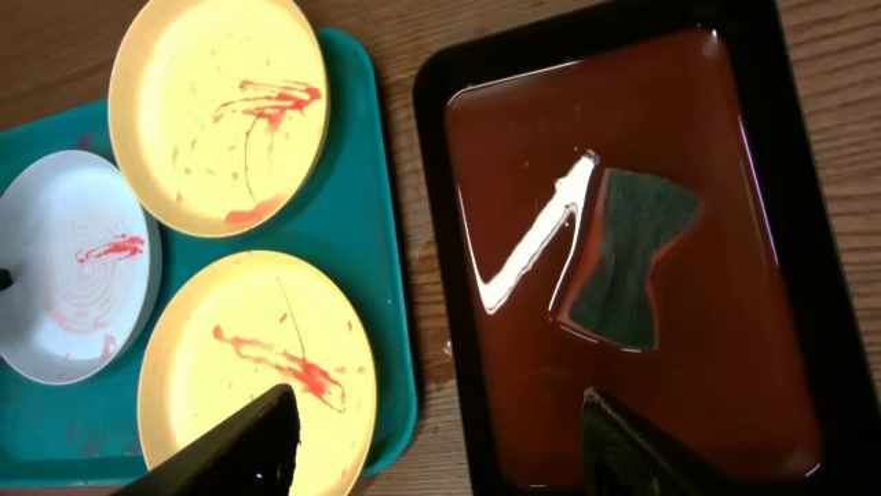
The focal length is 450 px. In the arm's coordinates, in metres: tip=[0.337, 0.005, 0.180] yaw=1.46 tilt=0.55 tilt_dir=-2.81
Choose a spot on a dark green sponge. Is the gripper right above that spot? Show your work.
Dark green sponge: at (632, 255)
Going straight down, the gripper lands at: (513, 324)
Offset right in the picture ~ 0.063 m
Offset up in the picture ~ 0.040 m
Picture right, in the arm's axes = (cos(yaw), sin(yaw)) = (cos(1.46), sin(1.46)) = (0.111, 0.994)
Picture up, in the arm's axes = (-sin(yaw), cos(yaw)) = (-0.994, 0.111)
Move = offset right * picture right + offset up * picture up = 0.063 * (0.111, 0.994) + 0.040 * (-0.994, 0.111) = (-0.033, 0.067) m
Target = tip + move = (0.337, 0.005) + (-0.033, 0.067) = (0.304, 0.072) m
Length of the move = sqrt((-0.033)**2 + 0.067**2) = 0.075 m
Lined up (within 0.02 m)? 0.075 >= 0.02, so no
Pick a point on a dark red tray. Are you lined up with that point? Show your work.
Dark red tray: at (771, 276)
Going straight down, the gripper lands at: (513, 324)
Offset right in the picture ~ 0.135 m
Offset up in the picture ~ 0.030 m
Picture right, in the arm's axes = (cos(yaw), sin(yaw)) = (cos(1.46), sin(1.46)) = (0.111, 0.994)
Picture up, in the arm's axes = (-sin(yaw), cos(yaw)) = (-0.994, 0.111)
Move = offset right * picture right + offset up * picture up = 0.135 * (0.111, 0.994) + 0.030 * (-0.994, 0.111) = (-0.015, 0.138) m
Target = tip + move = (0.337, 0.005) + (-0.015, 0.138) = (0.322, 0.143) m
Length of the move = sqrt((-0.015)**2 + 0.138**2) = 0.139 m
Lined up (within 0.02 m)? 0.139 >= 0.02, so no
